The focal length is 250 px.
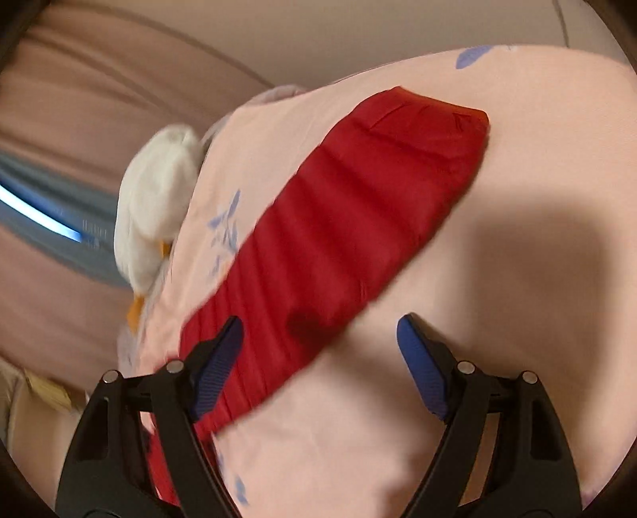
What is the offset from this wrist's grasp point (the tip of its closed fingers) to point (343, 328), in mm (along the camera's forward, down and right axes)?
(5, 6, 13)

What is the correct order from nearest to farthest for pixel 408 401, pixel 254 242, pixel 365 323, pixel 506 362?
pixel 506 362
pixel 408 401
pixel 365 323
pixel 254 242

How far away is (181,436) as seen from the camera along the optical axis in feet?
0.130

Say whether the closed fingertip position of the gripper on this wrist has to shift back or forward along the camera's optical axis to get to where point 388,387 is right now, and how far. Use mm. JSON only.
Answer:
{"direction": "back", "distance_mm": 26}

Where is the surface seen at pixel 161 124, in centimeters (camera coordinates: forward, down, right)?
(87.8, -61.6, -75.4)

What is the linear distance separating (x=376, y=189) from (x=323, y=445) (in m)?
0.154

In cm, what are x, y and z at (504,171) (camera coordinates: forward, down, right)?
(8.9, -4.0, 9.1)

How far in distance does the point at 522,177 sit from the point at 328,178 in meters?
0.122

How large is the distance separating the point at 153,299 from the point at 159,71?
107.8 cm

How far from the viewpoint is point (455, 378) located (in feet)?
0.206

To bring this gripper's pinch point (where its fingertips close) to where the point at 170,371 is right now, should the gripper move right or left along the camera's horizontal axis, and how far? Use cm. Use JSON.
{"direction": "left", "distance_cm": 5.0}

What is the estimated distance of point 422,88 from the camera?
147 mm

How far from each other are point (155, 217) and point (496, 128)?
617 millimetres

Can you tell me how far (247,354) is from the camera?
0.172 m

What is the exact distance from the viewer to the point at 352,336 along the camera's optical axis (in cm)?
13.0

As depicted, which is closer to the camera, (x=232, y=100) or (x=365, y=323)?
(x=365, y=323)

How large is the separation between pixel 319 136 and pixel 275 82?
1.118m

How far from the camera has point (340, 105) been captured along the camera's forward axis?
0.229m

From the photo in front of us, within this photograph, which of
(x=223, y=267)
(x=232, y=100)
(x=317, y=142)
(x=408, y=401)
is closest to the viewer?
(x=408, y=401)

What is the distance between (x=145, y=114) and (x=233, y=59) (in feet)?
1.694

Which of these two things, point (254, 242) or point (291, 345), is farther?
point (254, 242)

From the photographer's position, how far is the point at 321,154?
0.180m

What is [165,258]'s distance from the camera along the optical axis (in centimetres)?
59.5

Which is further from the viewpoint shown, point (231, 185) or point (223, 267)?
point (231, 185)

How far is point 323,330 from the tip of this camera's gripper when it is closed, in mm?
9

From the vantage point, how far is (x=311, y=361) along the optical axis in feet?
0.466

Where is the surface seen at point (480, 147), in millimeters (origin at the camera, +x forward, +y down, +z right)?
(97, -54, 83)
